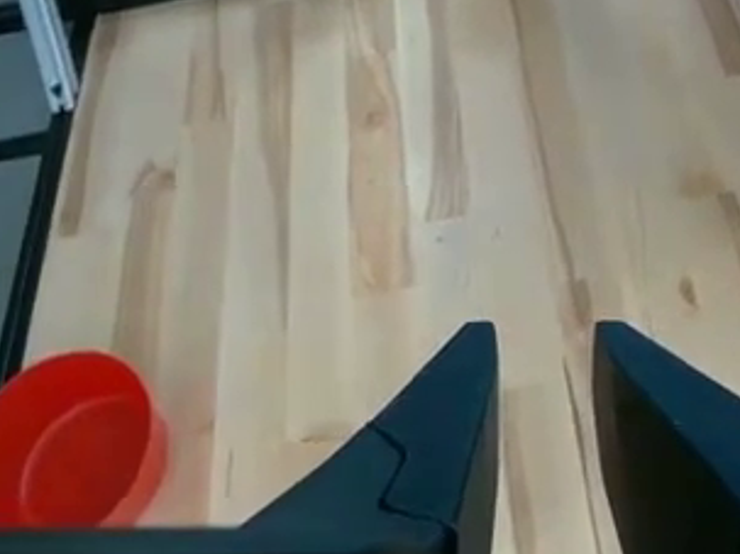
Question: At what distance from the camera does the spot at <374, 133> appear?
Answer: Depth: 60.0 cm.

Question: Measure how much further back the spot at <306, 364> is relative to the spot at <457, 533>.
Answer: That's about 46.3 cm.

Question: Please identify which of the spot at <580, 535> and the spot at <196, 164> is nearest the camera.
Answer: The spot at <580, 535> is the nearer one.

Question: Check whether the spot at <641, 284> lies at a greater depth than the spot at <597, 86>. (Y/N)
Answer: N

Question: What's the length of the vector from the spot at <580, 535> to the spot at <306, 364>?
Answer: Looks like 19.9 cm.

